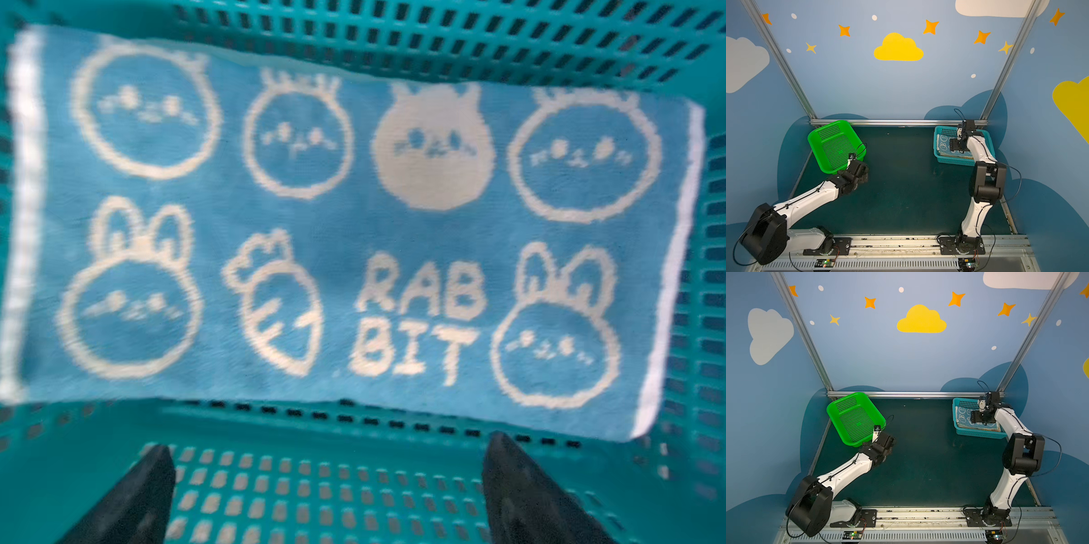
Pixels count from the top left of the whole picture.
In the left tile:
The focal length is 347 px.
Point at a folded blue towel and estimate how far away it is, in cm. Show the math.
Location: (298, 235)
Edge pixels: (11, 214), (682, 254)
Span in the image = √((682 − 11)² + (254 − 214)²) = 672 px
True span ≈ 26.7 cm
Distance = focal length × true span / span in the image = 347 × 26.7 / 672 = 13.8 cm
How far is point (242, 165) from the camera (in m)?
0.147
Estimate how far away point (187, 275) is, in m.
0.146
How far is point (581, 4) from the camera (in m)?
0.145
